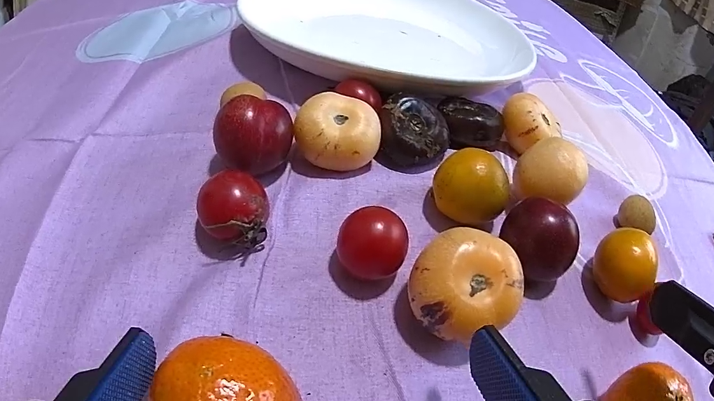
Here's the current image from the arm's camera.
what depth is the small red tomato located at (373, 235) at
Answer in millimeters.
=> 151
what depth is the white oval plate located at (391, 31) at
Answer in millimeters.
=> 330
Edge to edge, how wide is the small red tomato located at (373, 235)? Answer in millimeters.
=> 28
